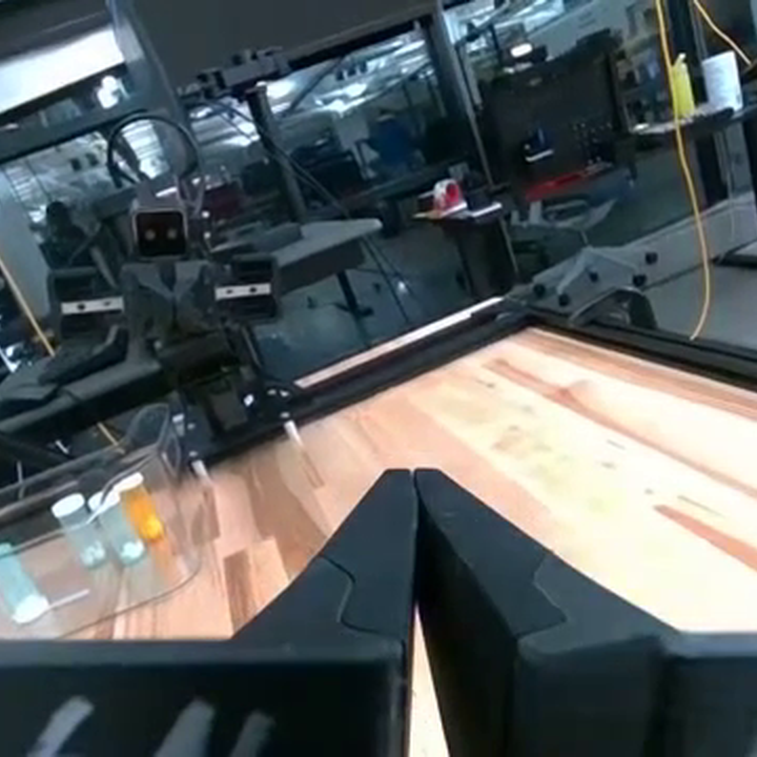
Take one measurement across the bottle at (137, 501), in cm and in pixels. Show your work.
Actual size ≈ 6.3 cm
Edge pixels: (126, 477), (155, 540)
Size in the image = √((155 − 126)² + (540 − 477)²) = 69 px
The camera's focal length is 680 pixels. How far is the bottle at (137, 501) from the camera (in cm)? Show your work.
Depth = focal length × actual size / size in the image = 680 × 6.3 / 69 = 62.1 cm
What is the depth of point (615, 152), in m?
2.430
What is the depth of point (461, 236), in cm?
285.7
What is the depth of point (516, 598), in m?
0.064
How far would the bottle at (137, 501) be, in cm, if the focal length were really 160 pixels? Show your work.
Depth = focal length × actual size / size in the image = 160 × 6.3 / 69 = 14.6 cm
